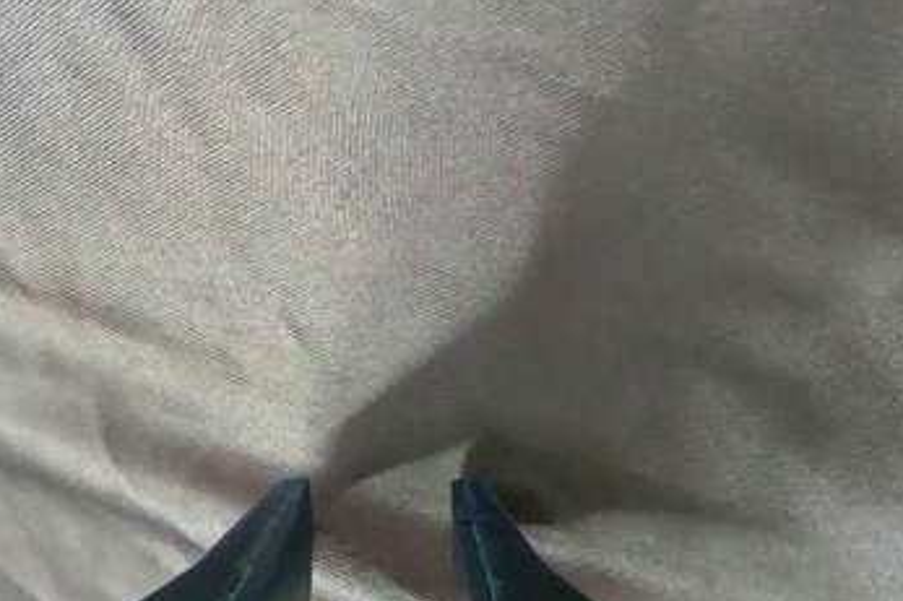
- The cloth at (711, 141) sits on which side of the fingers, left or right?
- right
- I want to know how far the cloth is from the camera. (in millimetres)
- 111 millimeters
